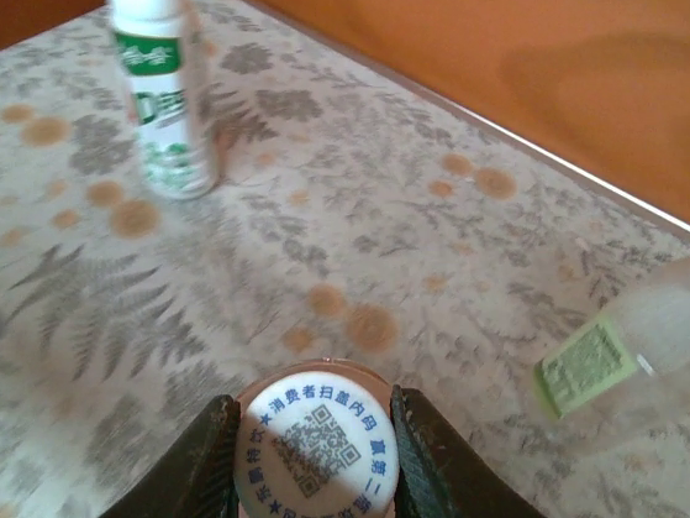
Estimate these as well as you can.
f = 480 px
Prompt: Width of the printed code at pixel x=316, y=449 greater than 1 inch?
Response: no

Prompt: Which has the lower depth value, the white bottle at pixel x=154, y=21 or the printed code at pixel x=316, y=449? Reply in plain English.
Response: The printed code, it seems.

